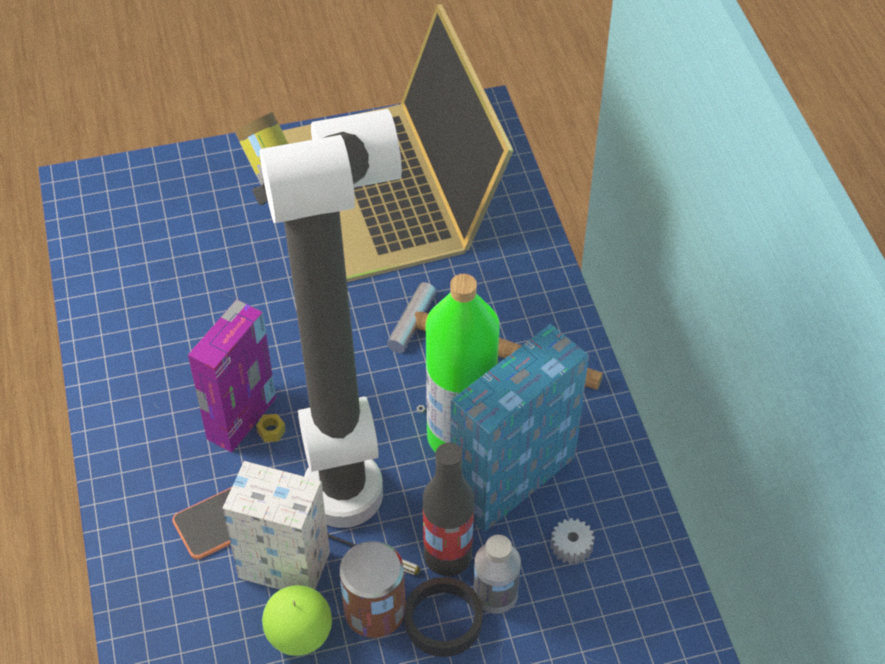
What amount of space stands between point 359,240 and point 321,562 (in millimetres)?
531

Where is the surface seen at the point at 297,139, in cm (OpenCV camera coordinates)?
(-22.2, -29.4, 227.3)

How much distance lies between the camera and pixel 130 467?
6.320 ft

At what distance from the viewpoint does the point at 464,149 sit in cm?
212.4

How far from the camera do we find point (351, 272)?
6.930 ft

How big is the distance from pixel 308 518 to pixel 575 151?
190.0 centimetres

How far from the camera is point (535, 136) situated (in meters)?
3.461

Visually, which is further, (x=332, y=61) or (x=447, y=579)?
(x=332, y=61)

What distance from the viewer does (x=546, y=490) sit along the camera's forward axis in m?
1.906

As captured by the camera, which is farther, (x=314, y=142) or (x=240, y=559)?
(x=240, y=559)

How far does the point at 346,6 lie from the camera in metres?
3.741

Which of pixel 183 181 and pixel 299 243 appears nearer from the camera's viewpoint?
pixel 299 243

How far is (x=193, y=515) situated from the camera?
6.146ft

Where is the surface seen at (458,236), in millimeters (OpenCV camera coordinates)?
(23, -139, 2154)

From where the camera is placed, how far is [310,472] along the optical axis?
6.171ft

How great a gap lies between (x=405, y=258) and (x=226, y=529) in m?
0.493

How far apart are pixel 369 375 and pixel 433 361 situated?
0.810ft
